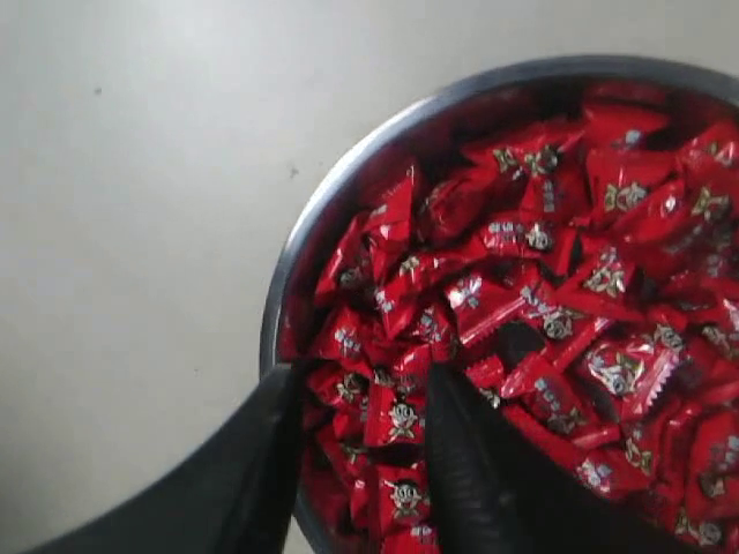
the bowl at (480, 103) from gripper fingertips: 135 millimetres
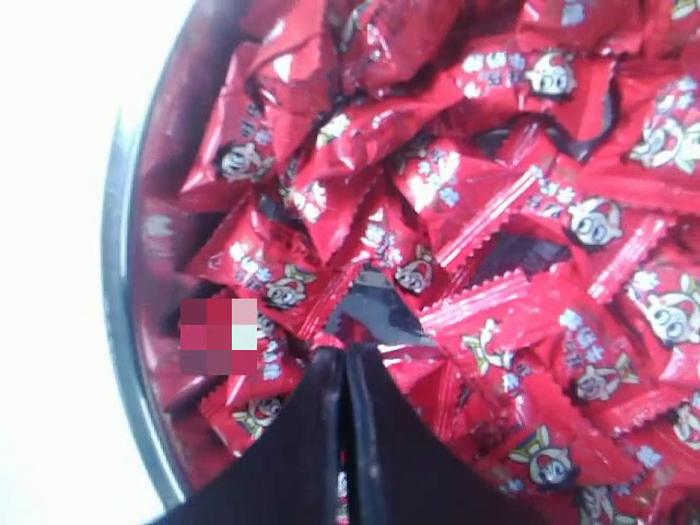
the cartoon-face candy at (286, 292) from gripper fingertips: 42 millimetres
